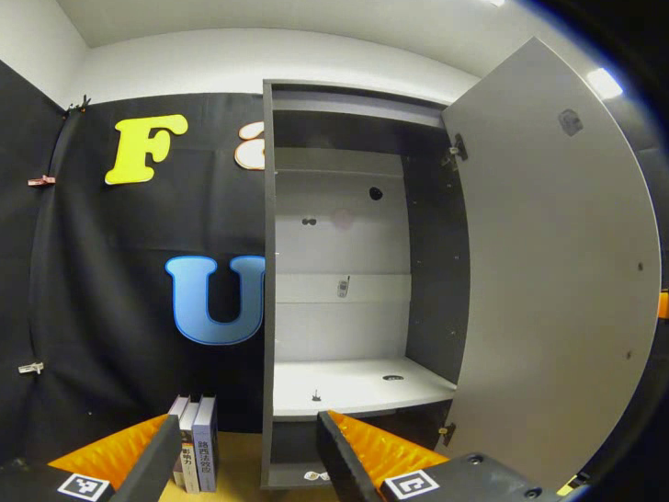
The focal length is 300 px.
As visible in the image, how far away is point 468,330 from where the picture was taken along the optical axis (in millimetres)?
482

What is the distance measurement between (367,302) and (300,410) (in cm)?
38.5

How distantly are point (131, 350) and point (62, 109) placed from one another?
107.3 centimetres

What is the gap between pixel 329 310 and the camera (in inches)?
27.70

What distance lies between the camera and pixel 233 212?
0.84 metres

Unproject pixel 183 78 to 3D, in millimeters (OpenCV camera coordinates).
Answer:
(-513, -800, 863)

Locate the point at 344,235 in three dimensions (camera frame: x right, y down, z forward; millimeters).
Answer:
(25, -43, 741)

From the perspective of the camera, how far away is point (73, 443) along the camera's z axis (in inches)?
20.50

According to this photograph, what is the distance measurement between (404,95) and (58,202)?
41.90 inches

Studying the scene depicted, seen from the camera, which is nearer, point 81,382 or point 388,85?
point 81,382

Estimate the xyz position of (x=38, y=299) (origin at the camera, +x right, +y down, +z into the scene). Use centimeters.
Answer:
(-89.8, 15.2, 54.9)

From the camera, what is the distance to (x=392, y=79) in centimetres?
112.0

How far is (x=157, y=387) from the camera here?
0.69m

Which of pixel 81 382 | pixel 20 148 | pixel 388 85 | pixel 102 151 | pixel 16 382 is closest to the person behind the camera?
pixel 16 382

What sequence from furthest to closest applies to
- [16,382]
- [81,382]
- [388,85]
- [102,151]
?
[388,85] → [102,151] → [81,382] → [16,382]

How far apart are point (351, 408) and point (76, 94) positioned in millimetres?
1530

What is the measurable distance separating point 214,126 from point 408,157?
637 millimetres

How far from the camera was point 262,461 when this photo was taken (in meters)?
0.36

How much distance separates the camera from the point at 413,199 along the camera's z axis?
750 millimetres

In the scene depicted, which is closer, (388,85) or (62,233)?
(62,233)

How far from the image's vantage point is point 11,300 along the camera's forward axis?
17.35 inches

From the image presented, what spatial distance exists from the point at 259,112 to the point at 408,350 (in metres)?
0.99
